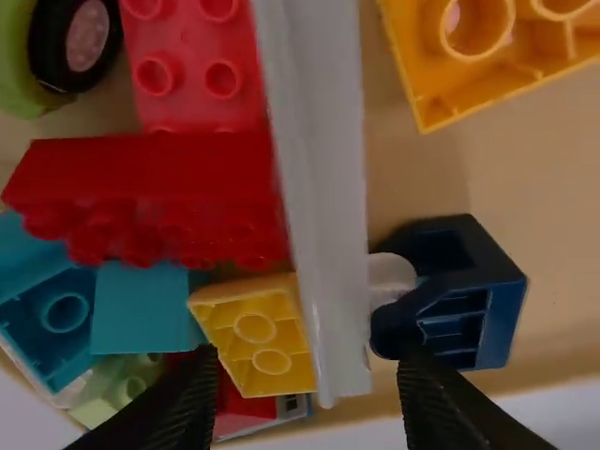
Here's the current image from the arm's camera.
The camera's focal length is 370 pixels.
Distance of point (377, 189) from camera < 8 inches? yes
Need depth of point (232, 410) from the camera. roughly 5.2 inches
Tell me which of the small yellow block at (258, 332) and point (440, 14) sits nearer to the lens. point (440, 14)
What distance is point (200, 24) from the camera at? roughly 2.9 inches
